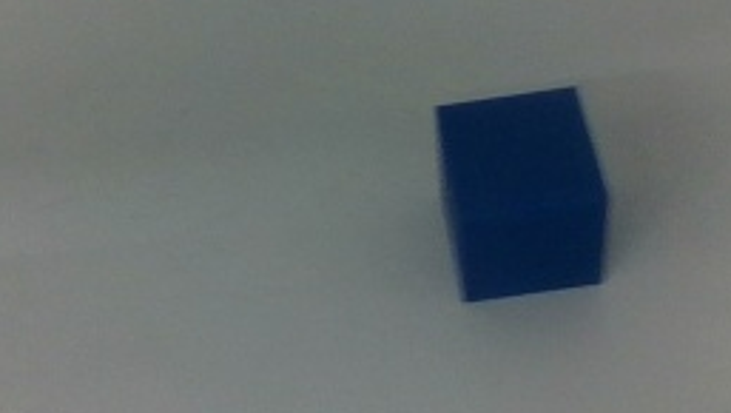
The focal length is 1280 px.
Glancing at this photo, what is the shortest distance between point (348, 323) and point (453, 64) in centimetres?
13.0

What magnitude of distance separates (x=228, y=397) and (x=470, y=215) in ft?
0.352

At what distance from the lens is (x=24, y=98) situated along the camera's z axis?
0.541 m

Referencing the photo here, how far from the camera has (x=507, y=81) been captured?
52.0cm

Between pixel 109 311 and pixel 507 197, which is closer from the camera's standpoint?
pixel 507 197

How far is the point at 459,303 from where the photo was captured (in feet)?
1.508

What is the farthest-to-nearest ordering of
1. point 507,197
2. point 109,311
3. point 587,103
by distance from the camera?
point 587,103 > point 109,311 > point 507,197

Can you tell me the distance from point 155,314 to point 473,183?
0.130 m

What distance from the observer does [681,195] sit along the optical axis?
47.8 cm

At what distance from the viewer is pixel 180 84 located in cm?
53.8

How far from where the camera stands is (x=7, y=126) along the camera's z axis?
53.2 cm

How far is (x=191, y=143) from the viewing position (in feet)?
1.696

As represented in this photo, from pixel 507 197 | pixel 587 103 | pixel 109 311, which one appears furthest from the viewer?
pixel 587 103

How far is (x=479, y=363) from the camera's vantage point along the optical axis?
44.5 cm

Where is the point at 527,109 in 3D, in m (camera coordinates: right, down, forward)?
(0.055, -0.033, 0.434)

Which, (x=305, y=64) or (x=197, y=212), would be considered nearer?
(x=197, y=212)

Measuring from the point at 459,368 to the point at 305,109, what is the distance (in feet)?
0.445

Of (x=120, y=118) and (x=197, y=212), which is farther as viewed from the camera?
(x=120, y=118)

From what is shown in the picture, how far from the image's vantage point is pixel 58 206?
50.3 centimetres

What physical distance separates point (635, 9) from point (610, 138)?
7.0 centimetres

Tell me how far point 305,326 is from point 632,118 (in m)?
0.153

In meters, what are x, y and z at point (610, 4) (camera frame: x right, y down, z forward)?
(0.103, -0.085, 0.540)

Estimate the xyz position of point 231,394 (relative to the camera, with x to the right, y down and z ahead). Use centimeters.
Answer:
(-4.6, 6.5, 44.6)
